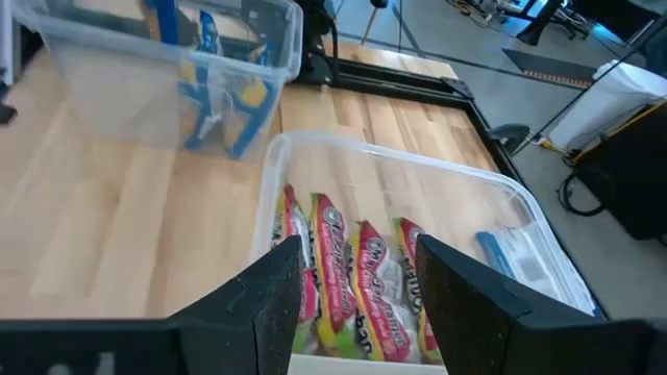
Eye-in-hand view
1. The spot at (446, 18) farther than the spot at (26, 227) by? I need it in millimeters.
3288 mm
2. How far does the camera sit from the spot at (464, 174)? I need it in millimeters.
331 mm
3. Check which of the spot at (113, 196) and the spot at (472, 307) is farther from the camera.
the spot at (113, 196)
